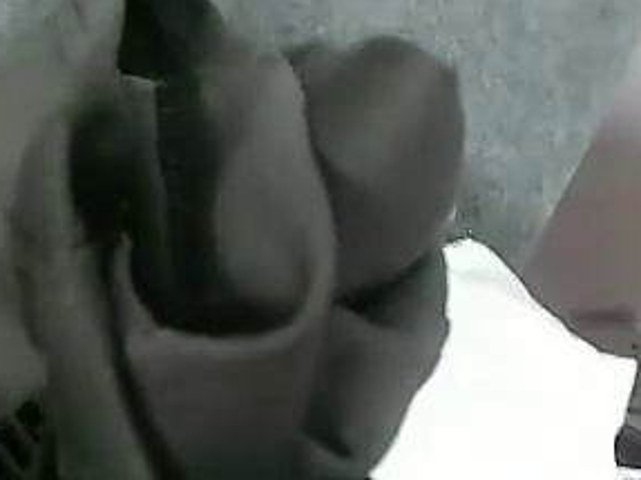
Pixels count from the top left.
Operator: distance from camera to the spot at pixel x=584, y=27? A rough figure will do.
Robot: 34 cm
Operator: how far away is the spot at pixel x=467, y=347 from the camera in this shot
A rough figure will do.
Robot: 29 cm
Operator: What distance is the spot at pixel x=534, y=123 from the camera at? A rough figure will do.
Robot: 33 cm
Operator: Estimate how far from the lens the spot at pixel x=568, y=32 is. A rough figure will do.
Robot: 34 cm
